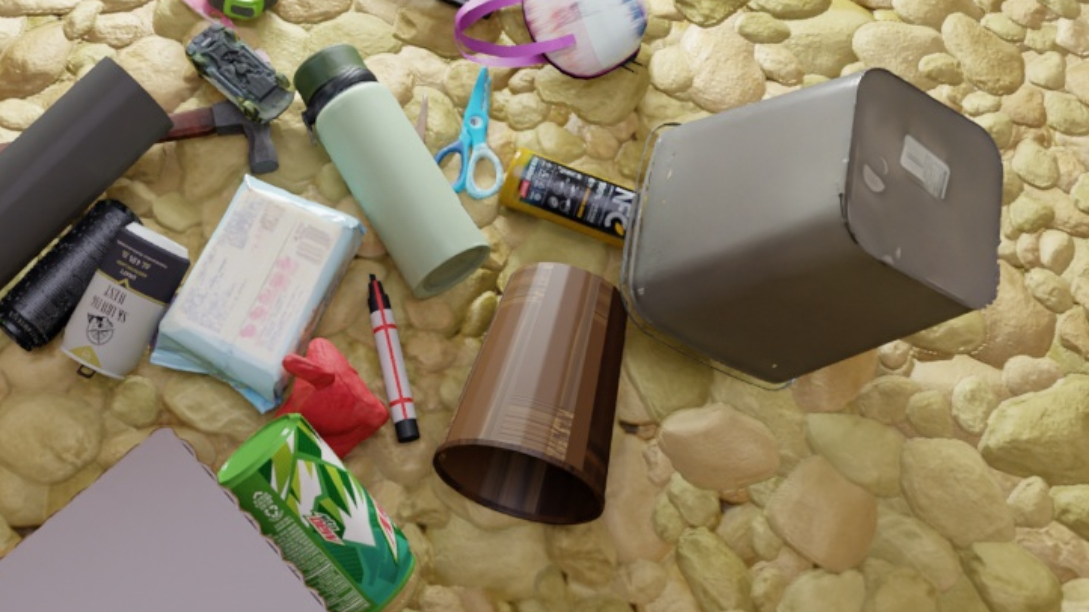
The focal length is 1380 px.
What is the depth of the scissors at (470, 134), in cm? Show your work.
Edge pixels: (479, 69), (497, 192)
Real size parallel to the image plane ≈ 11.2 cm
Size in the image = √((497 - 479)² + (192 - 69)²) = 124 px
Depth = focal length · real size / size in the image = 1380 · 11.2 / 124 = 124.6 cm
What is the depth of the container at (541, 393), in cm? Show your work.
Edge pixels: (546, 261), (513, 517)
Real size parallel to the image plane ≈ 20.2 cm
Size in the image = √((546 - 513)² + (517 - 261)²) = 258 px
Depth = focal length · real size / size in the image = 1380 · 20.2 / 258 = 108.0 cm
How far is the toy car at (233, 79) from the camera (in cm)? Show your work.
Edge pixels: (197, 34), (283, 112)
Real size parallel to the image plane ≈ 10.2 cm
Size in the image = √((283 - 197)² + (112 - 34)²) = 116 px
Depth = focal length · real size / size in the image = 1380 · 10.2 / 116 = 121.3 cm
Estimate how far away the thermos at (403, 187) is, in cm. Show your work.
Edge pixels: (313, 54), (460, 282)
Real size parallel to the image plane ≈ 23.3 cm
Size in the image = √((460 - 313)² + (282 - 54)²) = 271 px
Depth = focal length · real size / size in the image = 1380 · 23.3 / 271 = 118.6 cm
